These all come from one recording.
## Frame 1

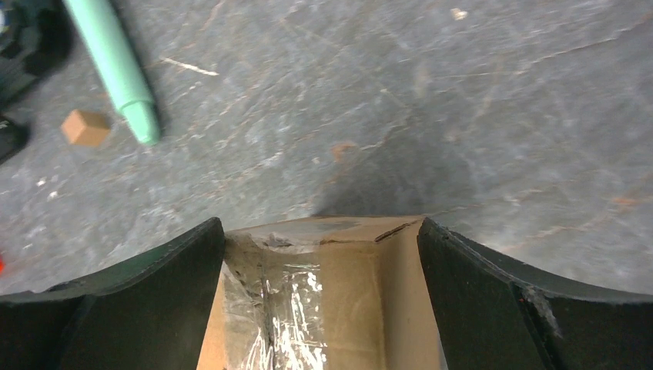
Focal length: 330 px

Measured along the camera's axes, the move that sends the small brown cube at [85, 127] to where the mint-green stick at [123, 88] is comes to 2.0 inches to the right, 1.2 inches up and 0.9 inches back.
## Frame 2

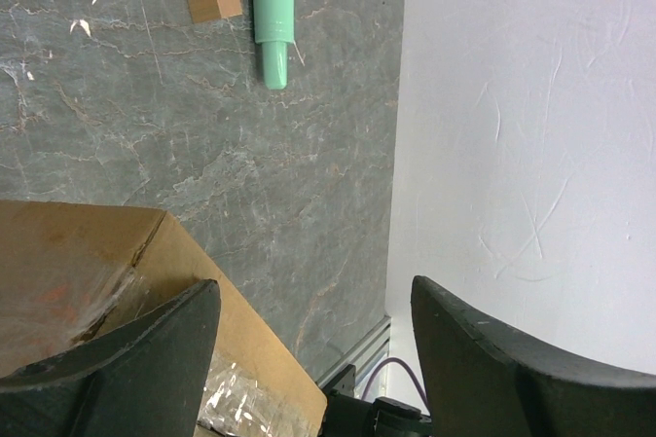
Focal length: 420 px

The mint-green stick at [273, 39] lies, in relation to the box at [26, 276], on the right side of it in the image.
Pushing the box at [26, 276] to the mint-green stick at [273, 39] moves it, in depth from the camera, farther
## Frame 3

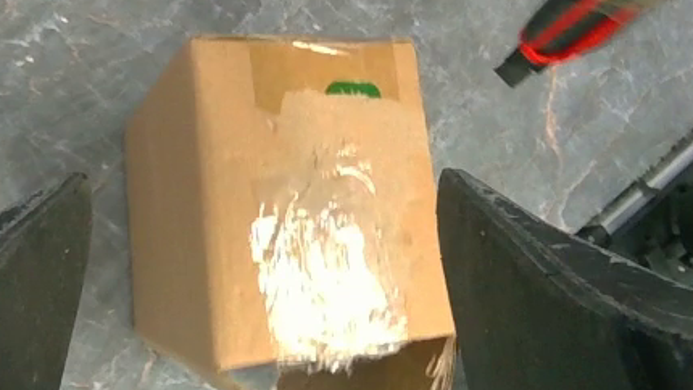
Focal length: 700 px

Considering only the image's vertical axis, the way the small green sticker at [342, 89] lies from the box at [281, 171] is up.
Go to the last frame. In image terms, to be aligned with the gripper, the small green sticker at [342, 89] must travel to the left.
